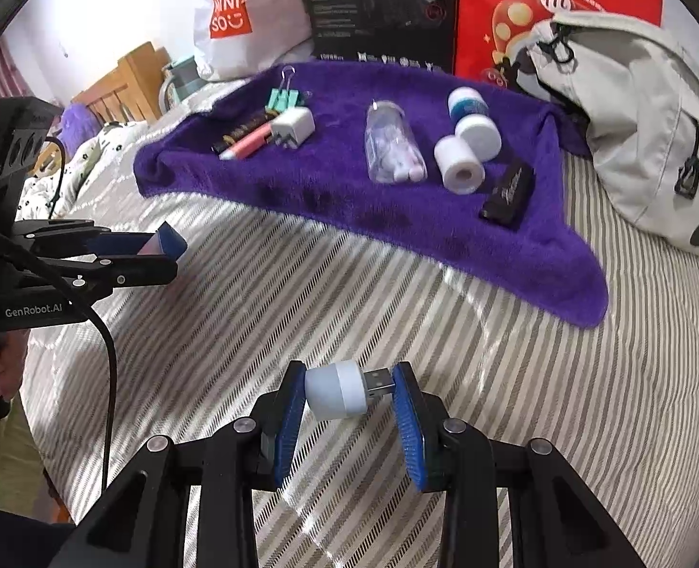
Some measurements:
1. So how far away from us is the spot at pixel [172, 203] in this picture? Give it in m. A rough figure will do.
0.23 m
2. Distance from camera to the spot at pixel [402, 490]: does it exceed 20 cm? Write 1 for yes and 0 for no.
0
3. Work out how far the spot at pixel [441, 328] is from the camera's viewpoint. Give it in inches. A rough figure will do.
6 in
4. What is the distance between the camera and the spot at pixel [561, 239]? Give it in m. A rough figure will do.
0.12 m
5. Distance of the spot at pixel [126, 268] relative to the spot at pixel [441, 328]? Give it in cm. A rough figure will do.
18 cm
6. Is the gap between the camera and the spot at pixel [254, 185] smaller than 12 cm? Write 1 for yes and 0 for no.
0
